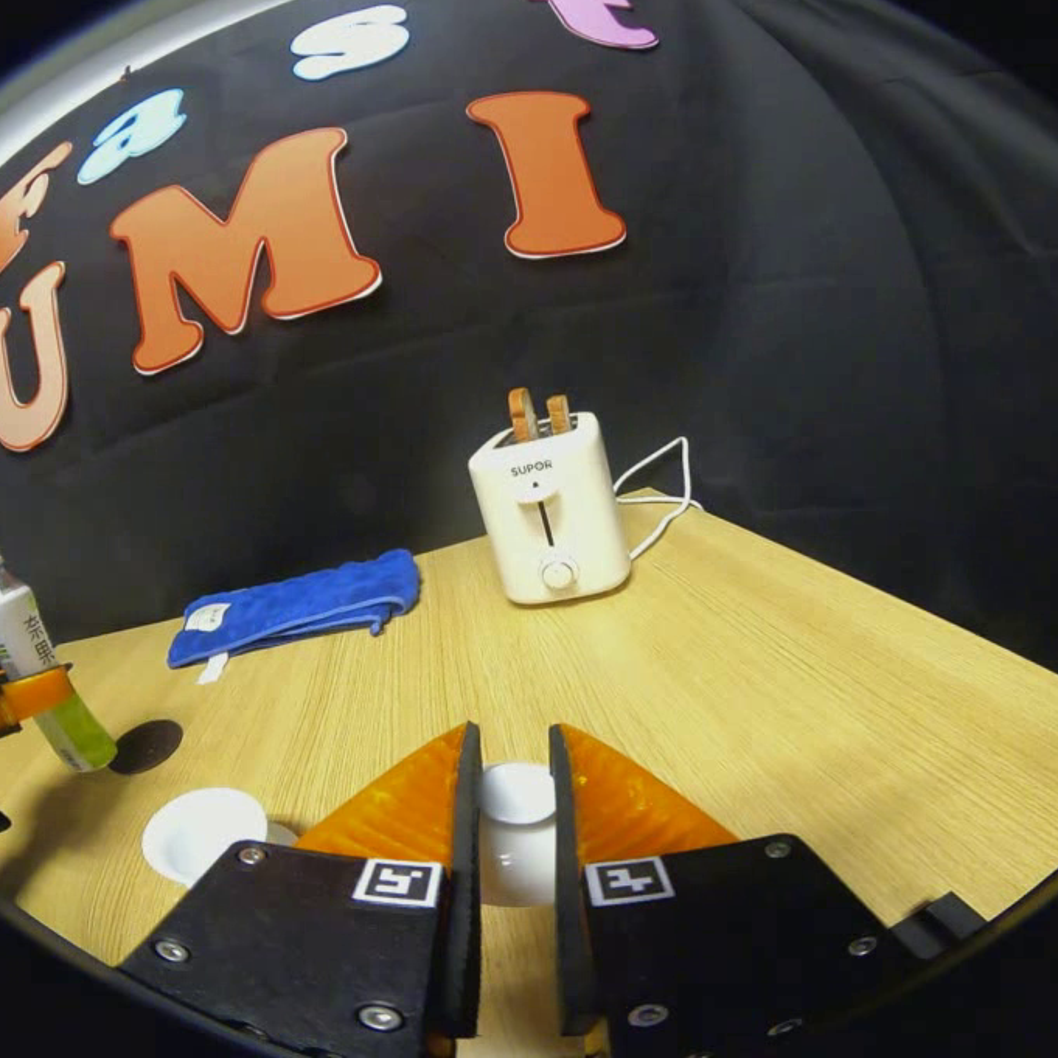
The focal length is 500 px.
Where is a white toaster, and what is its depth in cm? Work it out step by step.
Position in the image: (541, 477)
Opposite edges: (486, 527), (614, 496)
Size in the image = √((614 − 486)² + (527 − 496)²) = 132 px
Actual size ≈ 11.9 cm
Depth = focal length × actual size / size in the image = 500 × 11.9 / 132 = 45.1 cm
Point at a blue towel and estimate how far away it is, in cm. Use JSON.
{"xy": [348, 597], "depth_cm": 54.6}
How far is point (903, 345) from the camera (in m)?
0.438
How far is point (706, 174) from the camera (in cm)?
52.9
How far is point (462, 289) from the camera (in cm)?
57.8
